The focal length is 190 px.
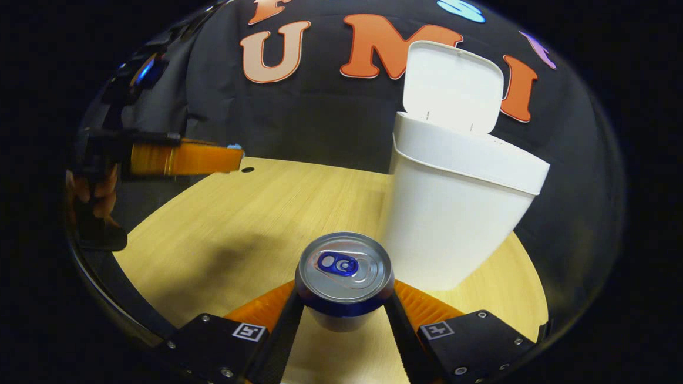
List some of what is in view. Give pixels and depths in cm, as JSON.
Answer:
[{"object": "table", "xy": [209, 232], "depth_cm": 37.5}]

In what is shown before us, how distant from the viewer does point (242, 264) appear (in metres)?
0.309

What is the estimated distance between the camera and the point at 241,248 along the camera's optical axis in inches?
13.75

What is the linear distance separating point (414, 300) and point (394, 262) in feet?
0.554

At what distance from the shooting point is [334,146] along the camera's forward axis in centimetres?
69.4

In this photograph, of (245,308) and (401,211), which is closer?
(245,308)

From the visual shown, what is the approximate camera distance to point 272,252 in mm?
349

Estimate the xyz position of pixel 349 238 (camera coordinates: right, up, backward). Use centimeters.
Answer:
(0.5, -3.4, -12.0)

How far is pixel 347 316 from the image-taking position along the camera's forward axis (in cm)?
8.6

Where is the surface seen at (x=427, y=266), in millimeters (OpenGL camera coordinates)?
(133, -127, -244)

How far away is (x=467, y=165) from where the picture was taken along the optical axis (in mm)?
155

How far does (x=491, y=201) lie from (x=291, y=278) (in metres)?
0.339

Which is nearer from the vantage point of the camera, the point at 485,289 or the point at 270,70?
the point at 485,289

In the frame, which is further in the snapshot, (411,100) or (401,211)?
(411,100)

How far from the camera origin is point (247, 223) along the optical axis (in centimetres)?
42.5

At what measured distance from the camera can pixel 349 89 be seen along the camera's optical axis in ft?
1.701

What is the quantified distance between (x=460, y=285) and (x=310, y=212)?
0.411 metres

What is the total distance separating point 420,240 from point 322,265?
167 mm
